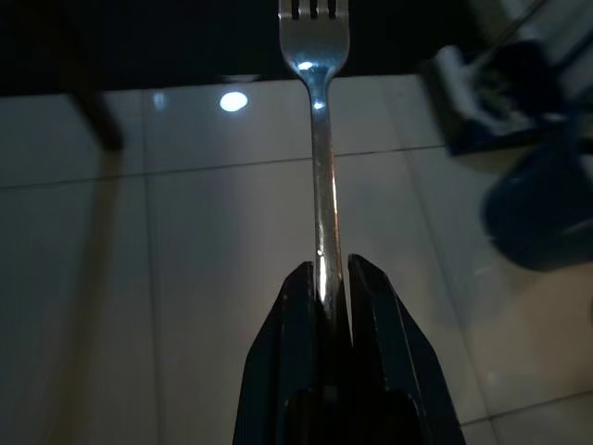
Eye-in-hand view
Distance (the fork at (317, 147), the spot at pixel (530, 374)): 850 millimetres
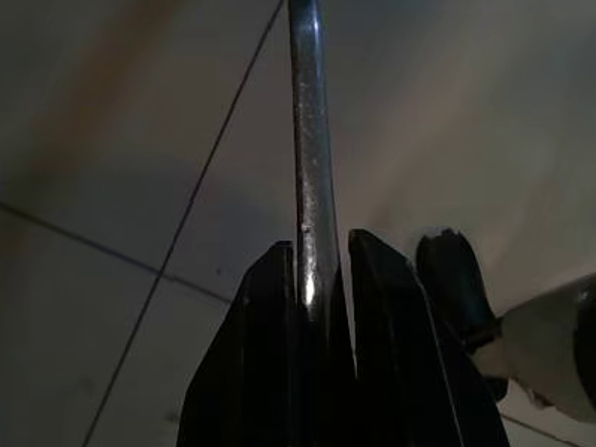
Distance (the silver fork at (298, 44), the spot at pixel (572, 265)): 617 millimetres
